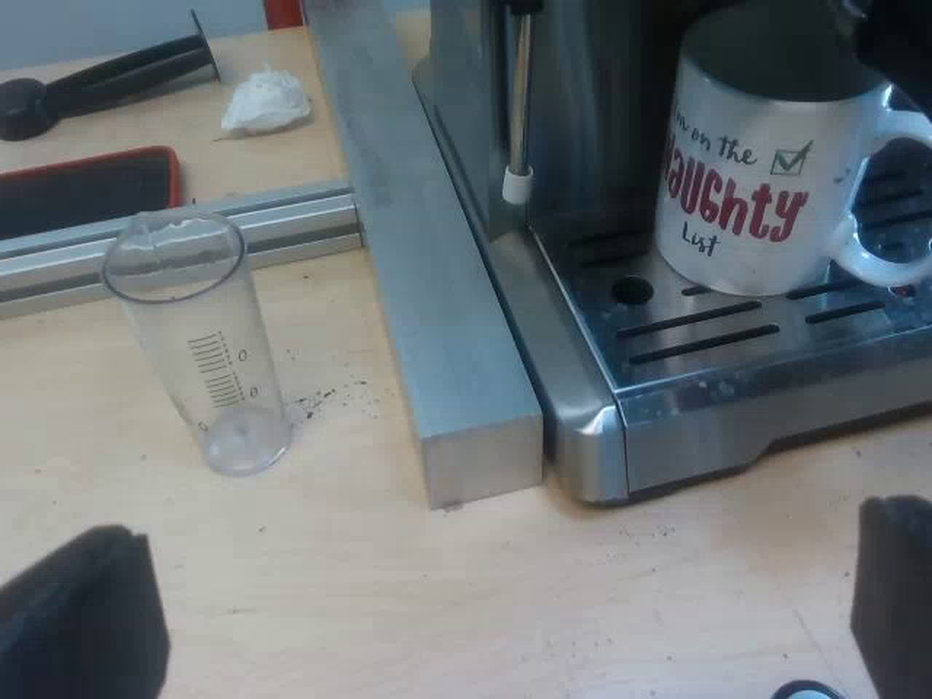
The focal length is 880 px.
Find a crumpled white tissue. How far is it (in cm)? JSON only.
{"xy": [265, 104], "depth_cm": 56.0}
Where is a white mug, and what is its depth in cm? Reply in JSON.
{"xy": [772, 182], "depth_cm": 33.3}
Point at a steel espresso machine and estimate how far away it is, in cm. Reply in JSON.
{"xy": [581, 131], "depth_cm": 38.7}
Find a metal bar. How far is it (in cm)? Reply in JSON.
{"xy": [423, 278], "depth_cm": 40.6}
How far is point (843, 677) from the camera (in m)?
0.325
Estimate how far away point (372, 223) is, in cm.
43.4
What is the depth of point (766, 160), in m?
0.327
